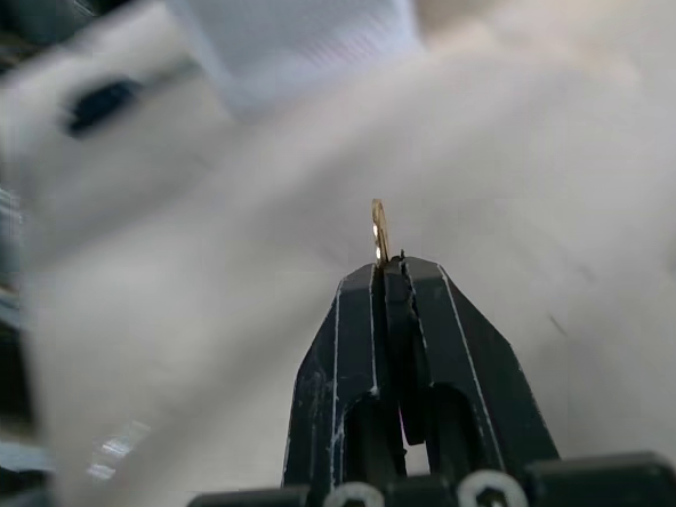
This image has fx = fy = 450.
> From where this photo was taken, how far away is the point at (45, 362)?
9.1 in.
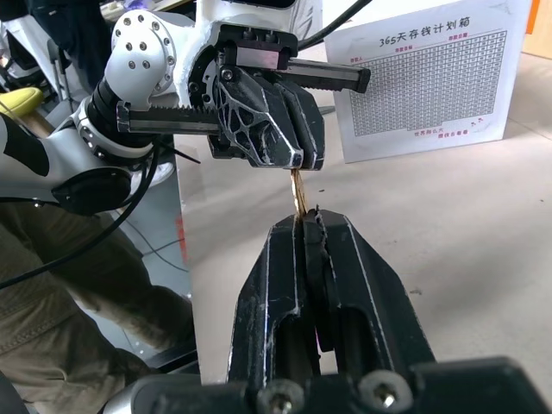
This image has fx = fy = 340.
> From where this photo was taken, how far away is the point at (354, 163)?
14.9 in.
